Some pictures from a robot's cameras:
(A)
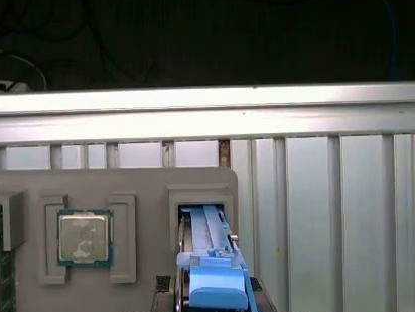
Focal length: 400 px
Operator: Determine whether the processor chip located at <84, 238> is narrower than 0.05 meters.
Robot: yes
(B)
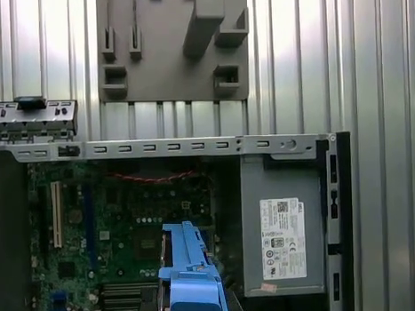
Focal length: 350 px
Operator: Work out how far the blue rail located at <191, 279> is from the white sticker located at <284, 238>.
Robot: approx. 0.232 meters
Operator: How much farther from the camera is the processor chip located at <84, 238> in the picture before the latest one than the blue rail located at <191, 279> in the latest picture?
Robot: 0.133 meters
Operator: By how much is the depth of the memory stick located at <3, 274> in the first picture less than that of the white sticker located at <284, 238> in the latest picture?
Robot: 0.081 meters
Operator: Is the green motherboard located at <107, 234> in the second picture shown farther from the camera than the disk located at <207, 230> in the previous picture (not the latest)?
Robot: yes
